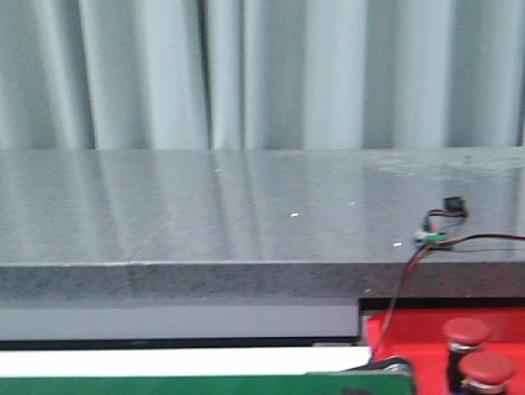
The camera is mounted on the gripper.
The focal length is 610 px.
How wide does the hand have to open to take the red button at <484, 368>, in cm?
3.8 cm

